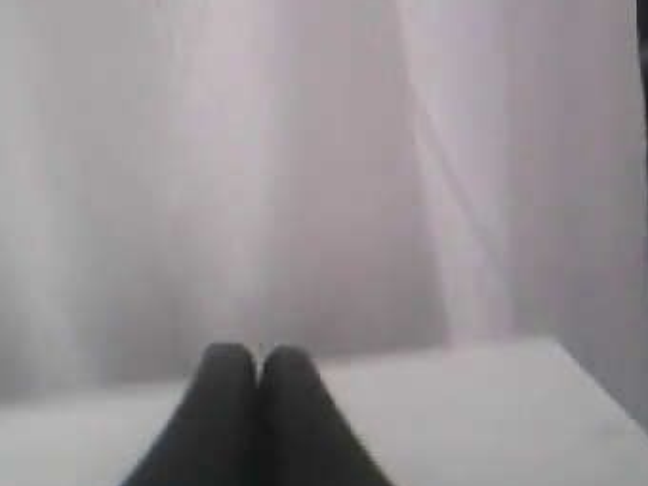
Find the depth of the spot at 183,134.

~27.3 in

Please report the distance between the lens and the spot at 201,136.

~27.4 in

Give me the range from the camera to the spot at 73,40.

~26.0 in

